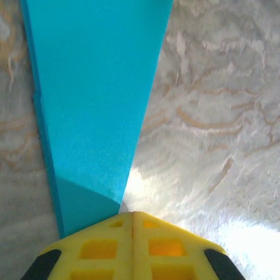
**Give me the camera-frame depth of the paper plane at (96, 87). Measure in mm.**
Approx. 76 millimeters

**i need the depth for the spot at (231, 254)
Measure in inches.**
Approx. 5.7 inches

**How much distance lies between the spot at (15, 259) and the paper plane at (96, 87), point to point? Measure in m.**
Approx. 0.061 meters

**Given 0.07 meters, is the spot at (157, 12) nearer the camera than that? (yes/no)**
No

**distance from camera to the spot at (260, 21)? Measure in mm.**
Approx. 128 millimeters

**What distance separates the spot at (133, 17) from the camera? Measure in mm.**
Approx. 80 millimeters

